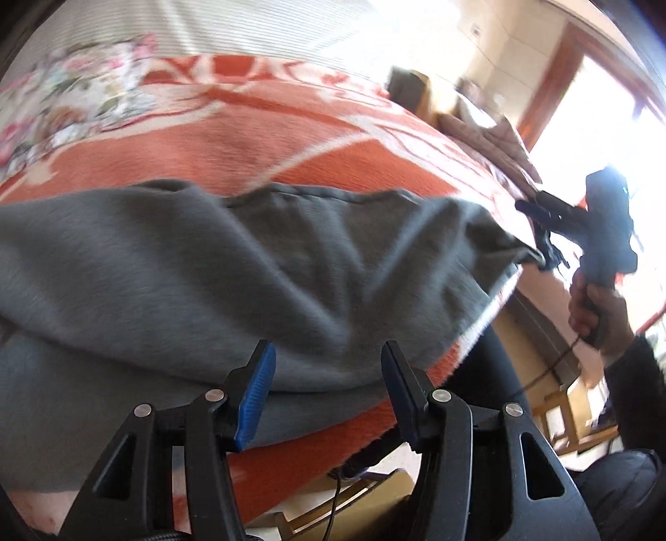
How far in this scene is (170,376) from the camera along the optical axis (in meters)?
0.121

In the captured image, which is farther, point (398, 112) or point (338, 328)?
point (398, 112)

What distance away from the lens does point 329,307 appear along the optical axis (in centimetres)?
18.1

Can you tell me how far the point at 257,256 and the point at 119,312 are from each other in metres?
0.101

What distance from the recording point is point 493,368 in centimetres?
29.2

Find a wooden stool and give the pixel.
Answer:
[582, 420]

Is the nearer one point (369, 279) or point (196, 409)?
point (196, 409)

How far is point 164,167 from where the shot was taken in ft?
0.748

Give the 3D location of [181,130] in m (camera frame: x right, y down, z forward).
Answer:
(-0.206, -0.210, 0.274)

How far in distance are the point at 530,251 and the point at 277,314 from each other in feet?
1.014

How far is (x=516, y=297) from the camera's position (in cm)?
99.2

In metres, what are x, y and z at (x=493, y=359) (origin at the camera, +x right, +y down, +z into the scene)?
(0.235, 0.112, 0.298)

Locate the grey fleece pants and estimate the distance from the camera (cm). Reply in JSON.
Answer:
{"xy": [232, 282], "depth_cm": 16.2}

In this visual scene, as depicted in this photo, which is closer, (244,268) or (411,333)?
(244,268)

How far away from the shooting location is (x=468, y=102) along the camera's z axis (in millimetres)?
1121

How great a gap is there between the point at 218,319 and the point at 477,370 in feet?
1.084

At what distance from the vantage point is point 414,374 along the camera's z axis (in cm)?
8.8

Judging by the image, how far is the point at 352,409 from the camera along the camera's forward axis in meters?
0.155

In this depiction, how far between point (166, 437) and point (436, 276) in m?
0.232
